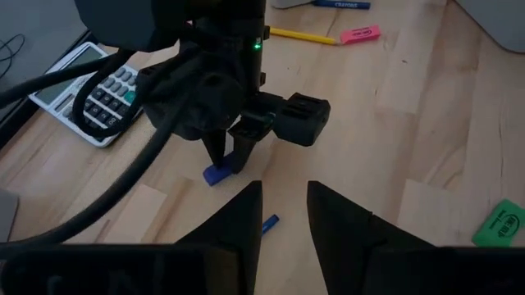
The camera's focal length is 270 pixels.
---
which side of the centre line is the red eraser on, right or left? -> right
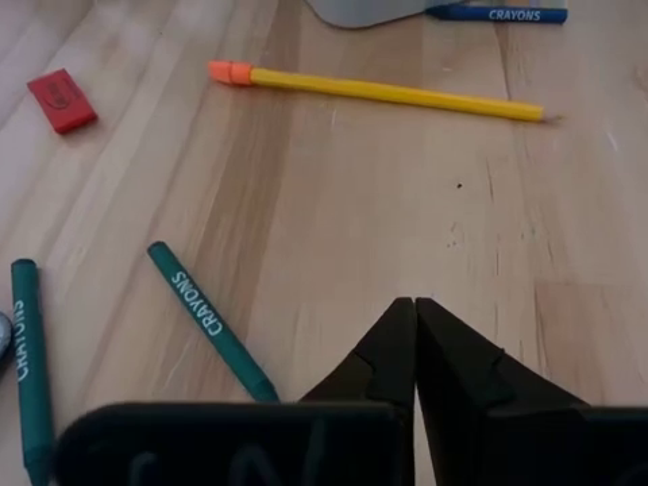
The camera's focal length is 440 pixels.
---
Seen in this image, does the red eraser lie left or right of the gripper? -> left
